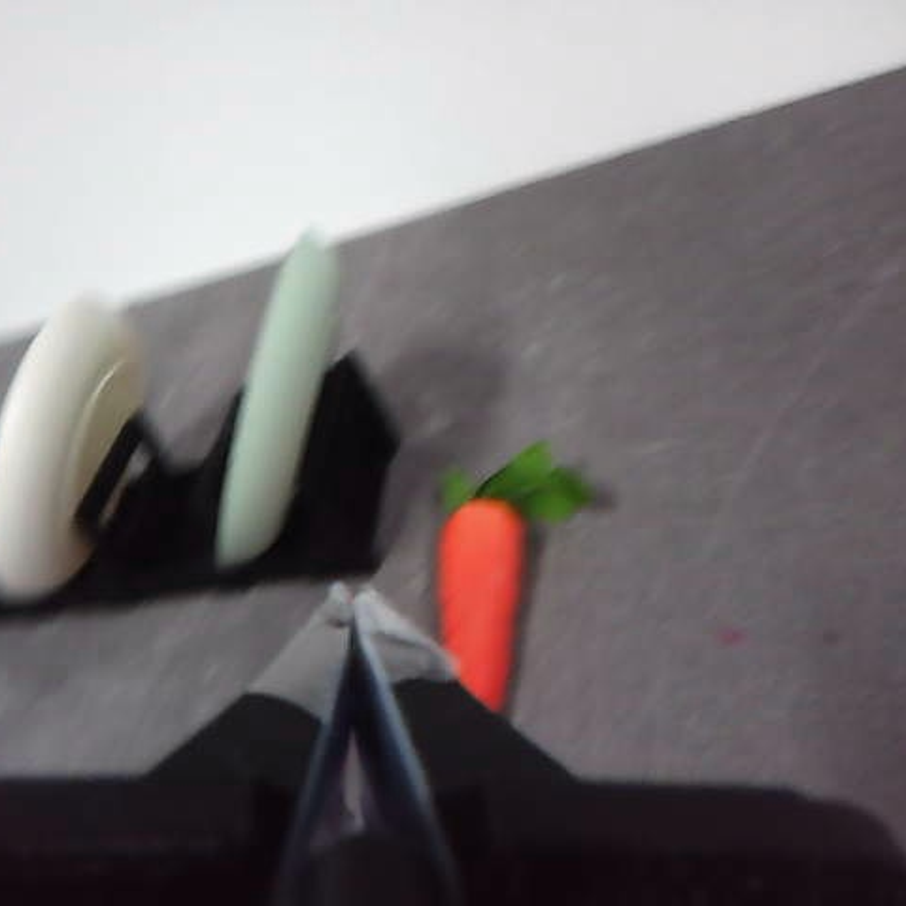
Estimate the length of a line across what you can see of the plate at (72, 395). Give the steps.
Real size ≈ 17.9 cm
Opposite edges: (4, 600), (105, 305)
Size in the image = √((105 - 4)² + (600 - 305)²) = 312 px
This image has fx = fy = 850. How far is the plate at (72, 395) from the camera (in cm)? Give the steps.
Depth = focal length × real size / size in the image = 850 × 17.9 / 312 = 48.8 cm
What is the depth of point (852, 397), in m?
0.433
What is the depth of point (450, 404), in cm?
56.6
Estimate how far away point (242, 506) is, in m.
0.413
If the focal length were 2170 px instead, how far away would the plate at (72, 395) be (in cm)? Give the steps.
Depth = focal length × real size / size in the image = 2170 × 17.9 / 312 = 124.5 cm
